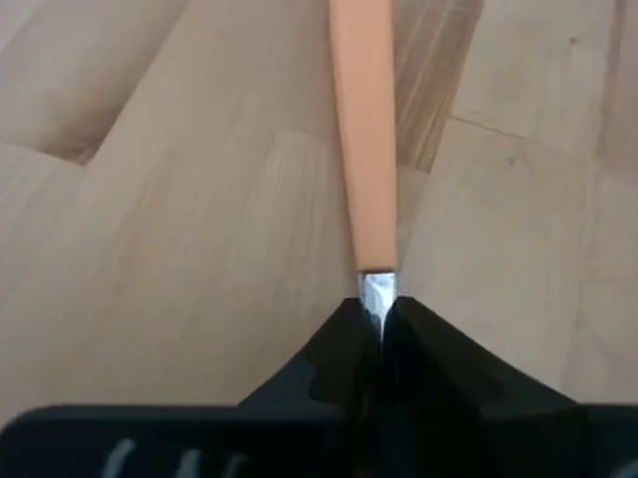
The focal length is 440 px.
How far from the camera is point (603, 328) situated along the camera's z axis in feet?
0.330

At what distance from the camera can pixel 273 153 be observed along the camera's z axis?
0.369ft

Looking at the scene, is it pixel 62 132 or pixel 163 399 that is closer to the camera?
pixel 163 399

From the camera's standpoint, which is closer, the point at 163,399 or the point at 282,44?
the point at 163,399

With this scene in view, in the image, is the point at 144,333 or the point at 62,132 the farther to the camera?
the point at 62,132

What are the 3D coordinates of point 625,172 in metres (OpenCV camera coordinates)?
(0.083, -0.018, 0.115)

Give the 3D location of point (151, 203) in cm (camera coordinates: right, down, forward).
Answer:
(-4.2, -0.9, 10.9)

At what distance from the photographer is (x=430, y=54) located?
0.423 ft

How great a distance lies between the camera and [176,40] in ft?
0.432

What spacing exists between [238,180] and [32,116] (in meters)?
0.064

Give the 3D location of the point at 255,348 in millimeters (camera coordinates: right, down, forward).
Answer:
(-14, 24, 96)

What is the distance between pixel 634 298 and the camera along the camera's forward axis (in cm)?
10.3

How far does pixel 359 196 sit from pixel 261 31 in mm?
61

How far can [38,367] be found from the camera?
0.100m

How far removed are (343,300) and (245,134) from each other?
1.99 inches

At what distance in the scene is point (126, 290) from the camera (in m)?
0.101

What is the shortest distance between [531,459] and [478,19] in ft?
0.430

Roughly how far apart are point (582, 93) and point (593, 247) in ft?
0.158

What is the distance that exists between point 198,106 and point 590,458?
0.373 ft

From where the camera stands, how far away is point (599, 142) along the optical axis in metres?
0.118

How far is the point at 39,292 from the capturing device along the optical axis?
106mm
